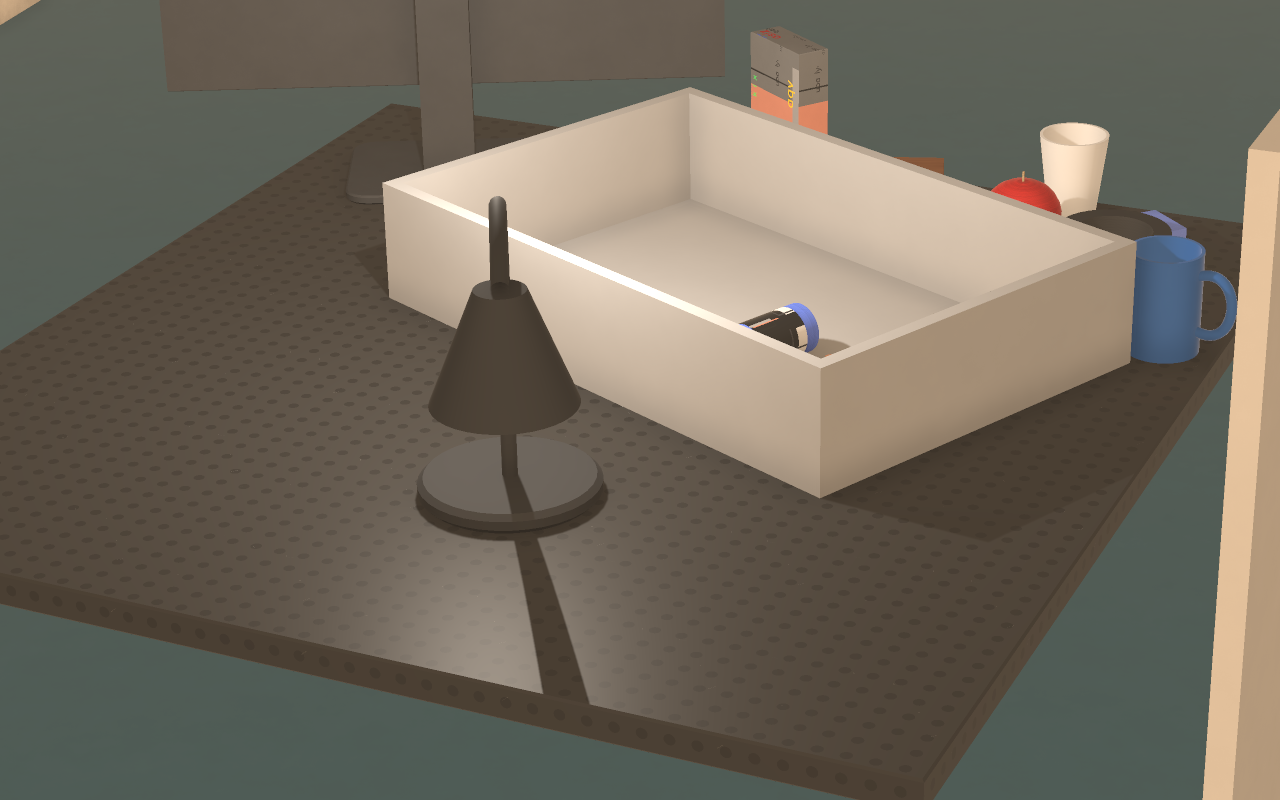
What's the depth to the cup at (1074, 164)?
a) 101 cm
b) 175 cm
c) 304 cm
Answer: c) 304 cm
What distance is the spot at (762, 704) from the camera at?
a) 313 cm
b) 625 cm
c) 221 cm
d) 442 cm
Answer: c) 221 cm
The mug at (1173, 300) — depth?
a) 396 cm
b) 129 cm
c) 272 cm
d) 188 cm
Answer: c) 272 cm
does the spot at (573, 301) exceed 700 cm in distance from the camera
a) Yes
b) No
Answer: b) No
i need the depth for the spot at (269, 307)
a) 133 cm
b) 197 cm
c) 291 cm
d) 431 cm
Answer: c) 291 cm
